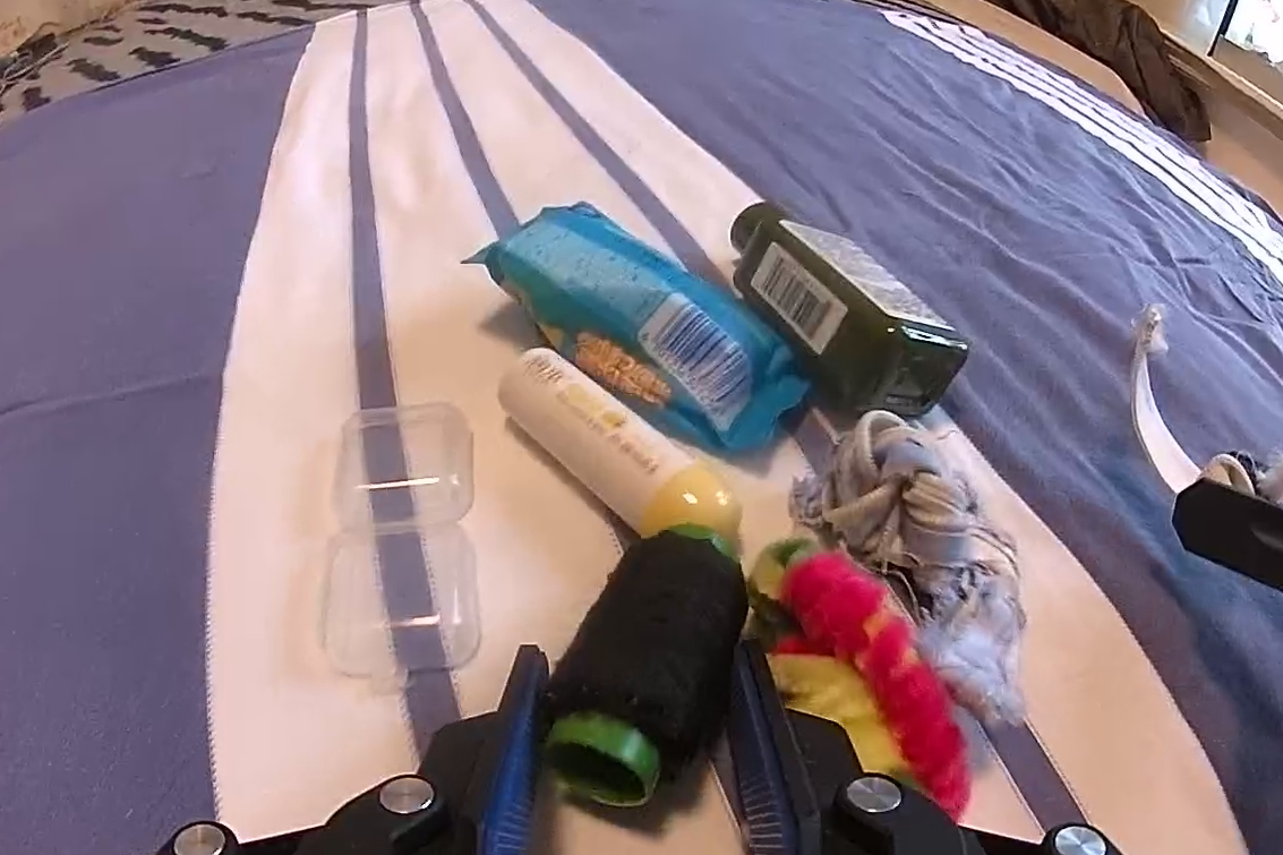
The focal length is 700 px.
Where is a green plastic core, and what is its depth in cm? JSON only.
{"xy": [587, 744], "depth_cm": 9.9}
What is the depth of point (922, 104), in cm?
40.8
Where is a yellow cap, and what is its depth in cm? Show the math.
Location: (692, 501)
Endpoints: (651, 496), (741, 509)
Apparent size = sqrt((741 - 651)^2 + (509 - 496)^2) = 91 px
Real size: about 1.9 cm
Distance from the camera = focal length * real size / apparent size = 700 * 1.9 / 91 = 14.6 cm
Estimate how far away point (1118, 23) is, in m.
0.772
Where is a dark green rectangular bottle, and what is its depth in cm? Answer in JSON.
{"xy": [845, 305], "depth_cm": 16.8}
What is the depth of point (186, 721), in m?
0.115
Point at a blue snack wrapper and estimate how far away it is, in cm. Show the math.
Location: (641, 316)
Endpoints: (507, 233), (786, 414)
Apparent size = sqrt((786 - 507)^2 + (414 - 233)^2) = 333 px
Real size: about 8.8 cm
Distance from the camera = focal length * real size / apparent size = 700 * 8.8 / 333 = 18.5 cm
